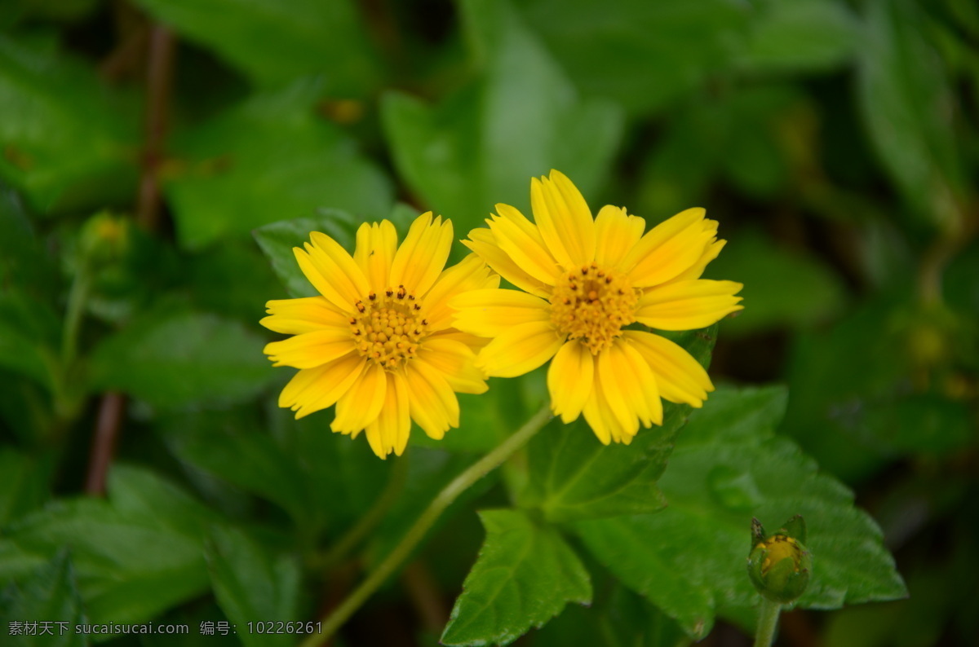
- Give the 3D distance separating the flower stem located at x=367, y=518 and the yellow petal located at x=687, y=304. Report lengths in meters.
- 0.048 m
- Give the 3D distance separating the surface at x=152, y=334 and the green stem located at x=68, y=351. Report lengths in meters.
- 0.011 m
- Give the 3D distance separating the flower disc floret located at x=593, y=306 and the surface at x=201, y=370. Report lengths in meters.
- 0.057 m
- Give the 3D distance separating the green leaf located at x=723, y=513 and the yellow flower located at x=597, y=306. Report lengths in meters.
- 0.033 m
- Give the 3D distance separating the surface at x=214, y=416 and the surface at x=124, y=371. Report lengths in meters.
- 0.014 m
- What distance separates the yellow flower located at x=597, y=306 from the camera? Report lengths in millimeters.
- 126 mm
